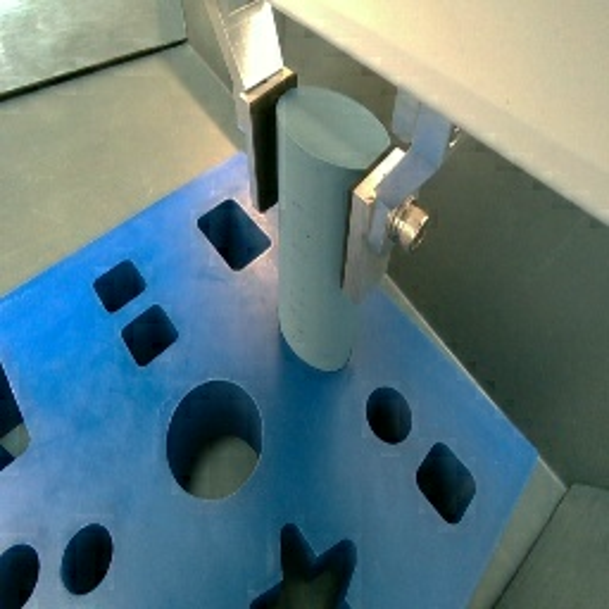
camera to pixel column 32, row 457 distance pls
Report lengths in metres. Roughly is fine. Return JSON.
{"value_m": 0.16}
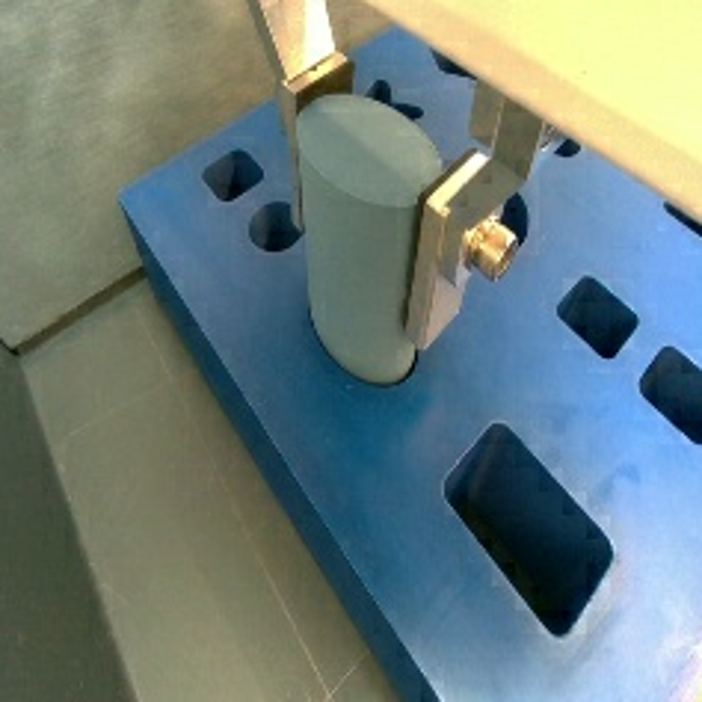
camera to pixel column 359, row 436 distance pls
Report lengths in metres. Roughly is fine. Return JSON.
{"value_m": 0.14}
